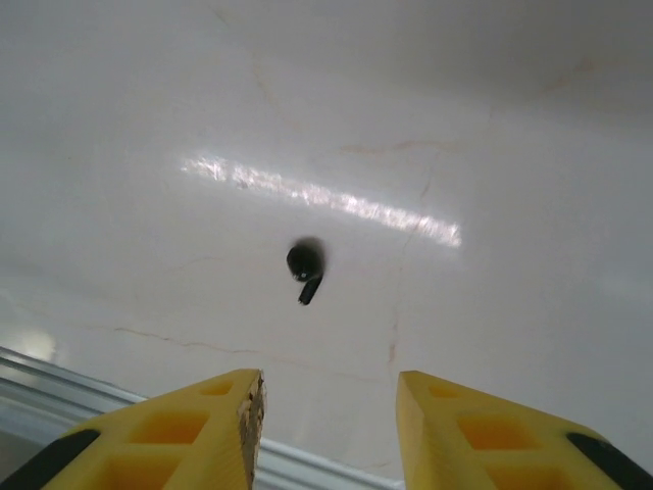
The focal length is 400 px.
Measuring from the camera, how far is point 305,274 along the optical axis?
0.181 metres

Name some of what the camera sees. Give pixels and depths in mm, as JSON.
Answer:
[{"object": "earbud", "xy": [305, 271], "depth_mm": 181}]

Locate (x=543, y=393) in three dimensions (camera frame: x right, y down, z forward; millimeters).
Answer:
(110, 75, 198)

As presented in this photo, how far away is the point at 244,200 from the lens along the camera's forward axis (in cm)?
17.8

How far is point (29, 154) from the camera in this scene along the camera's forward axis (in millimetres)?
192

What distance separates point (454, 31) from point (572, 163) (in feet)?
0.203

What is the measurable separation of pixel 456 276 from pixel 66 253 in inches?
8.21

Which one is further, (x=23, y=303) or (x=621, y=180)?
(x=23, y=303)

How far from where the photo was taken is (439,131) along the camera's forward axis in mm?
143

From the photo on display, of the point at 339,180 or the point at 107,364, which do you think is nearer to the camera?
the point at 339,180

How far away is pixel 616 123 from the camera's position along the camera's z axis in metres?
0.129

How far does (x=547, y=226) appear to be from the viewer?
0.153m

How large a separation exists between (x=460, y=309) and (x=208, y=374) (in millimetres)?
162

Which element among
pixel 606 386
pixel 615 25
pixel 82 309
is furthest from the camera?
pixel 82 309

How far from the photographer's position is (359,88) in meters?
0.142

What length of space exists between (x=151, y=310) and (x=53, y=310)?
78 mm

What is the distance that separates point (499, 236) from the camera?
0.523 ft

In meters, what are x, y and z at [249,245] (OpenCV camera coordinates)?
(-0.035, 0.001, 0.190)
